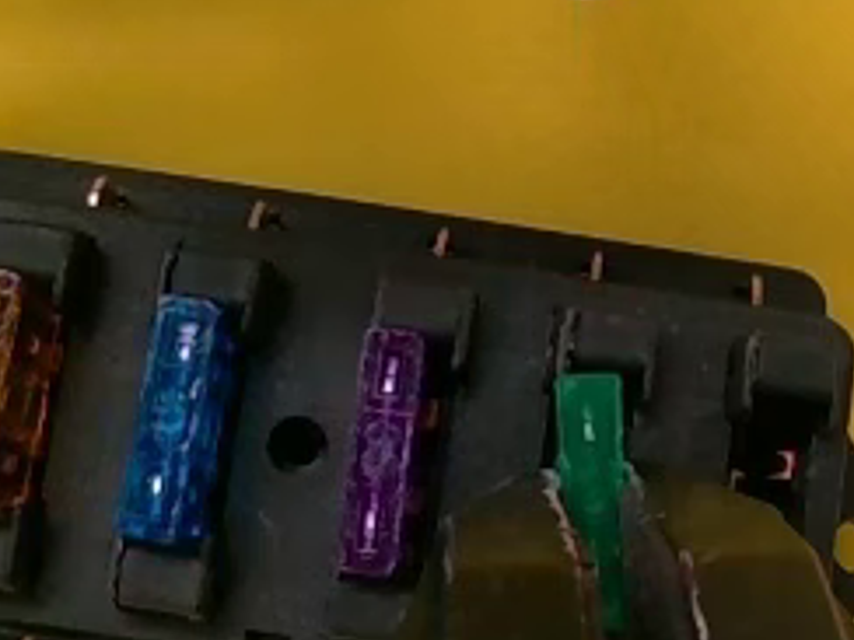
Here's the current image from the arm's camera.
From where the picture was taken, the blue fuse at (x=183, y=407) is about 117mm away.
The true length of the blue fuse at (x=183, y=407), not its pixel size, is 21mm.
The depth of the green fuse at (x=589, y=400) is 109mm.
